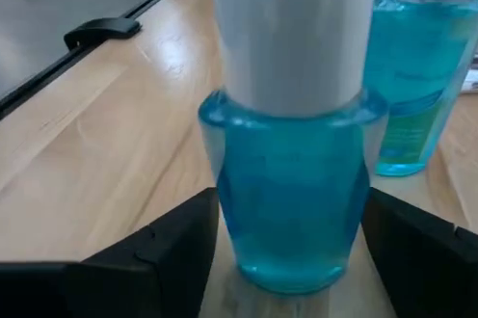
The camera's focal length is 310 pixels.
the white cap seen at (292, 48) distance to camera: 0.051 m
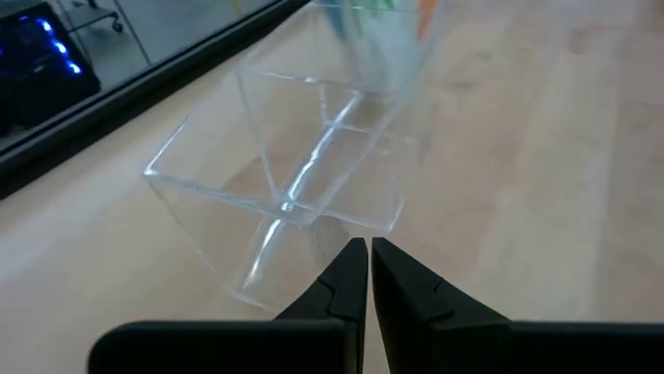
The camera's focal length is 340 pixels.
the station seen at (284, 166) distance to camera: 0.210 m
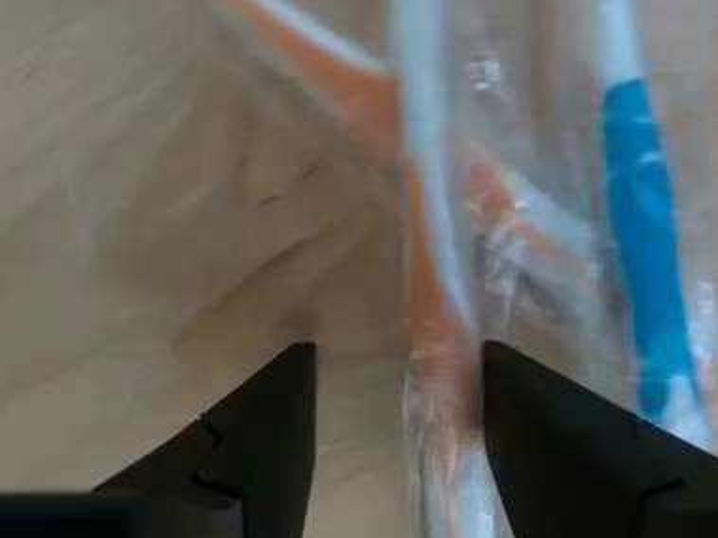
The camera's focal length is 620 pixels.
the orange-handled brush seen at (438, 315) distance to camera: 0.115 m
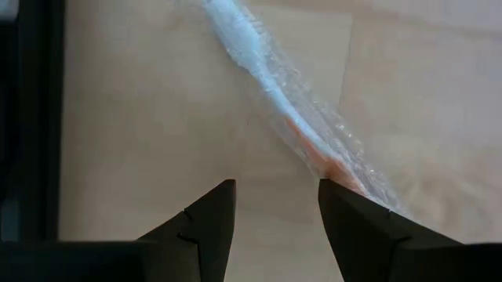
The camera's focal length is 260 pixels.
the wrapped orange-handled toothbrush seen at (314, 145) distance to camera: 0.119 m
